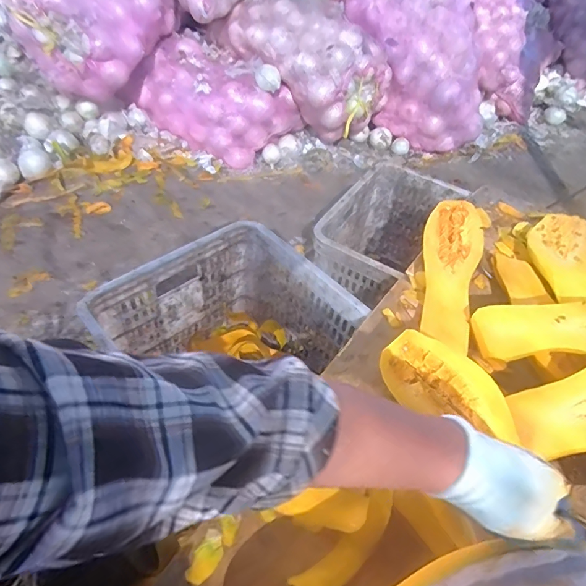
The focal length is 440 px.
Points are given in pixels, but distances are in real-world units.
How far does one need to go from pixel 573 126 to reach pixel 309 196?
1437mm

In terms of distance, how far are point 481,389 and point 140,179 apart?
4.161 ft

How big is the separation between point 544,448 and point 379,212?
2.538 feet

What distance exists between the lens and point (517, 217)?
0.945m

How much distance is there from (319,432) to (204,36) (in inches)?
64.87

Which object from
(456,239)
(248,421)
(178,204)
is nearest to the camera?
(248,421)

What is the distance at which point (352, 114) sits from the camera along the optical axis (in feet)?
4.963

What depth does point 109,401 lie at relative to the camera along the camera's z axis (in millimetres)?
191

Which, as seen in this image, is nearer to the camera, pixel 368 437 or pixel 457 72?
pixel 368 437

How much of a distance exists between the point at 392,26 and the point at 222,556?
165.6 cm

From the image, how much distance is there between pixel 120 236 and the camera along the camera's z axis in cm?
122.3

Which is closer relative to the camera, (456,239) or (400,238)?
(456,239)

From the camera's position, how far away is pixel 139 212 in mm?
1367

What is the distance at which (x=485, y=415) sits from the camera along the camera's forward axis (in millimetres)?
542

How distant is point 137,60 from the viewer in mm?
1451

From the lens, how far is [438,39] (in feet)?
5.090

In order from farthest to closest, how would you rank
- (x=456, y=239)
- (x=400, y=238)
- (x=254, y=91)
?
(x=254, y=91), (x=400, y=238), (x=456, y=239)

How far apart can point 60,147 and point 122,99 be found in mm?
290

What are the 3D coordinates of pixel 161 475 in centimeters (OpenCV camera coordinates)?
(-5.9, 8.1, 19.6)

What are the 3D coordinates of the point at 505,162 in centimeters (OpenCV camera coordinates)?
(84.4, -51.6, 175.3)

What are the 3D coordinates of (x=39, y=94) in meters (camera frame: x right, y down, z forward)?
(-0.835, -0.654, 1.456)

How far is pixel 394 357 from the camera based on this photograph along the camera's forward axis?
57.8cm

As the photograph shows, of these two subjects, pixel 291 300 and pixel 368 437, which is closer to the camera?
pixel 368 437
